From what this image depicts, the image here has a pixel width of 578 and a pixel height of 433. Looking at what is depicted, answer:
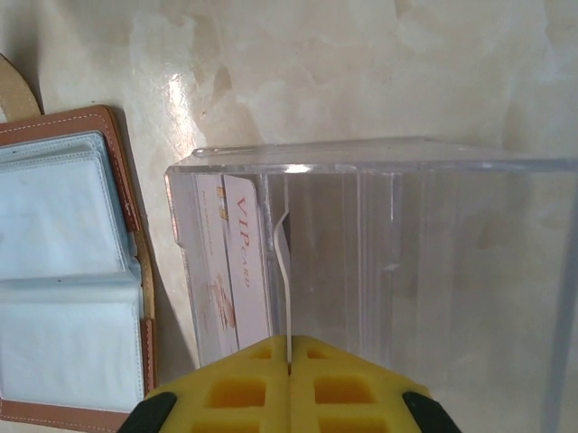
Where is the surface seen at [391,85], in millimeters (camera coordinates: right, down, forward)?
(36, -48, 124)

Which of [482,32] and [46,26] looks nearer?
[482,32]

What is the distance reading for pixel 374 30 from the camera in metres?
0.12

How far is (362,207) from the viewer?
0.14 m

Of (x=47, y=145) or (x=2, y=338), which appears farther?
(x=2, y=338)

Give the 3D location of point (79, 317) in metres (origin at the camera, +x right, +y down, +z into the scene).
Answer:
(-0.105, 0.048, 0.176)

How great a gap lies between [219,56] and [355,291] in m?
0.11

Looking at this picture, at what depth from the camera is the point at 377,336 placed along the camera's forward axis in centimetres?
15.0

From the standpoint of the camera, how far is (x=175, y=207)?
159 mm

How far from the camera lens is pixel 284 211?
0.14 meters

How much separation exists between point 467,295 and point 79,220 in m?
0.17

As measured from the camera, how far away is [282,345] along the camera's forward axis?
84 millimetres

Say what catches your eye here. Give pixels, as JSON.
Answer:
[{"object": "clear rigid plastic tray", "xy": [433, 271]}]

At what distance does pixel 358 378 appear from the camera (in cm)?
7.0

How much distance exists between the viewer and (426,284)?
140 millimetres

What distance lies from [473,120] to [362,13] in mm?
53

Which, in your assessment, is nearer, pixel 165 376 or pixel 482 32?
pixel 482 32

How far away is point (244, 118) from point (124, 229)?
0.253 ft
